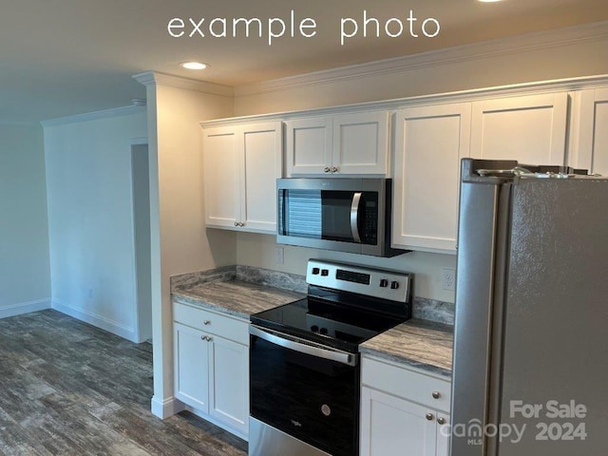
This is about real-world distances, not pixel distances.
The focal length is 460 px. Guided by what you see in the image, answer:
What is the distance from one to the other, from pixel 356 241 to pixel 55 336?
163 inches

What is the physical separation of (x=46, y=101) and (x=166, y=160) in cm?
179

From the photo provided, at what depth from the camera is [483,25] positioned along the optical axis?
2.05 m

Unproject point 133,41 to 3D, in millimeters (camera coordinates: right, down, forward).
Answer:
(-835, -915, 2275)

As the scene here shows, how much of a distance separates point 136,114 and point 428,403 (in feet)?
12.3

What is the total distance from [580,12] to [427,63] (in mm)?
774

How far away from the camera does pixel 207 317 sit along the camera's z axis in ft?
9.94

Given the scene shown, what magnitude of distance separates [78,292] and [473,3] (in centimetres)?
542

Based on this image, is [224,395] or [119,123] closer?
[224,395]

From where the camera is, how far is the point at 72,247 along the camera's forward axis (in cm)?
564

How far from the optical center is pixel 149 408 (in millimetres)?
3488

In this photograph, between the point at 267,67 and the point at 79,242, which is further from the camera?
the point at 79,242

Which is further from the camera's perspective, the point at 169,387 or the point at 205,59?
the point at 169,387

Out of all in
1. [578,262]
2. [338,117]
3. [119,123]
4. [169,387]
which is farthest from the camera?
[119,123]

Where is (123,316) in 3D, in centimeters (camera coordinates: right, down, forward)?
(-197, 97, 506)

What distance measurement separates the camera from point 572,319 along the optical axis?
29.1 inches

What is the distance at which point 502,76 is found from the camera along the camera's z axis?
7.57ft

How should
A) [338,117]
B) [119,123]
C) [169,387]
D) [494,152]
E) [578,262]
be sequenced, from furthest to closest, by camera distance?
[119,123] → [169,387] → [338,117] → [494,152] → [578,262]

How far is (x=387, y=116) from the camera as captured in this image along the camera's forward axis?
2.38 meters

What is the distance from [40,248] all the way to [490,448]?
6328 millimetres

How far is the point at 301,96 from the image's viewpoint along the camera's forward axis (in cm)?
313

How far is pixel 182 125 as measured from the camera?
320cm

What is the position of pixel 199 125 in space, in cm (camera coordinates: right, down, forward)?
(-75, -73, 331)
